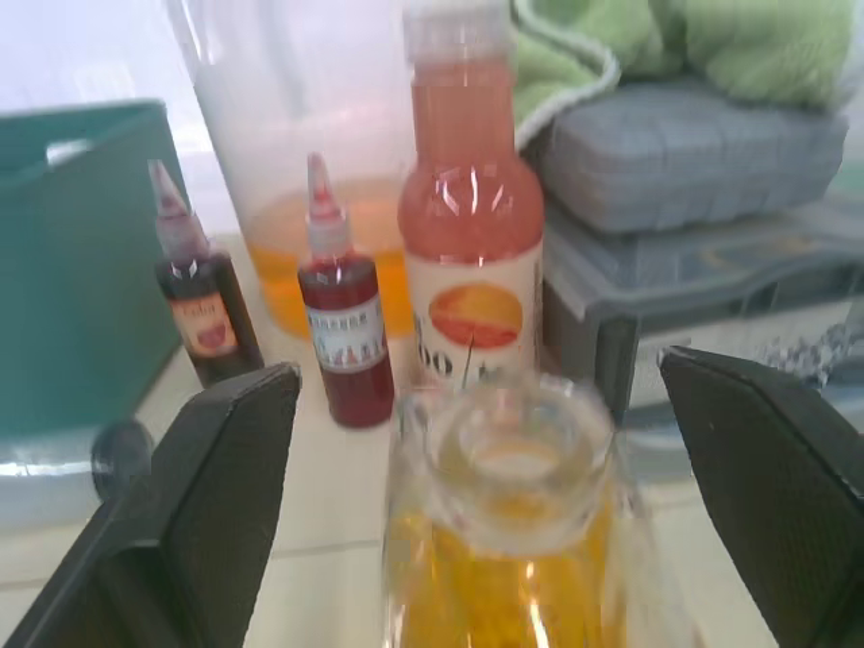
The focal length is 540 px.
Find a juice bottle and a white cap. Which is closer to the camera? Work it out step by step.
Juice bottle: at (473, 199), depth ≈ 21.5 cm
White cap: at (446, 30), depth ≈ 18.9 cm
Compare the depths: 18.9 < 21.5
Closer to the camera: white cap
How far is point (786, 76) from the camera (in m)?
0.22
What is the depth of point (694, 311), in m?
0.21
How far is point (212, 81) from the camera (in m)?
0.29
